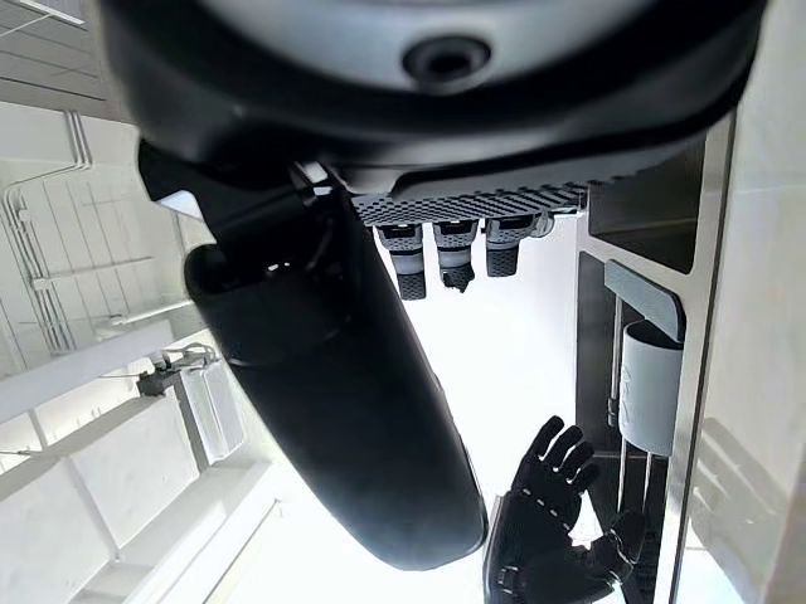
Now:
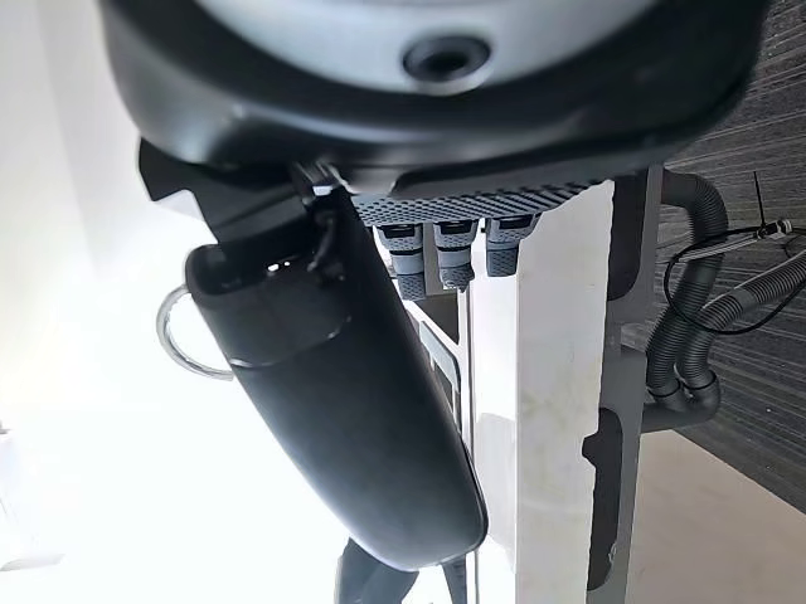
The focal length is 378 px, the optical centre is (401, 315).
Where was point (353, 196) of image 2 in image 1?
on the gripper
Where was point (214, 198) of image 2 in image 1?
on the gripper
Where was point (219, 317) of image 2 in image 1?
on the gripper
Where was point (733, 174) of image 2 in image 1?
out of view
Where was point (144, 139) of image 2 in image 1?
on the gripper
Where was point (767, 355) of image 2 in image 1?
out of view
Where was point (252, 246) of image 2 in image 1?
on the gripper
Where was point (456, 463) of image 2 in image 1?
on the gripper
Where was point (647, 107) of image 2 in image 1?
on the gripper
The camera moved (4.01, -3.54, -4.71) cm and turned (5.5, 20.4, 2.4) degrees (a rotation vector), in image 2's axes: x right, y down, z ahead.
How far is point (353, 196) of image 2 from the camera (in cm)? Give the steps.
Match in image 1: it moves with the camera, so can't triangulate
Depth: about 6.7 cm
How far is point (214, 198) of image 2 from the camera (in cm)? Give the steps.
Match in image 1: it moves with the camera, so can't triangulate
Depth: about 5.3 cm
